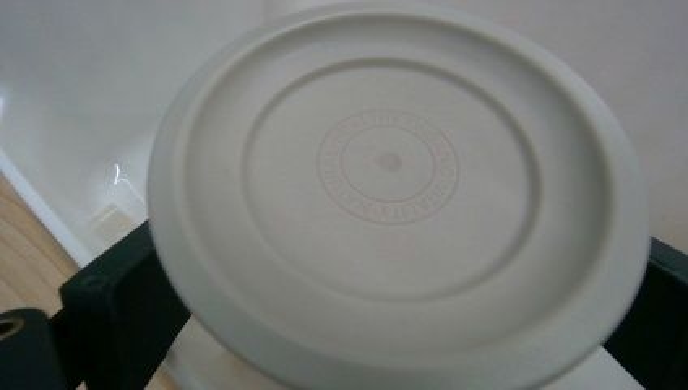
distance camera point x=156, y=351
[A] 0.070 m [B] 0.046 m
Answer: [A]
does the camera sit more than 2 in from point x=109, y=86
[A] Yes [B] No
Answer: [A]
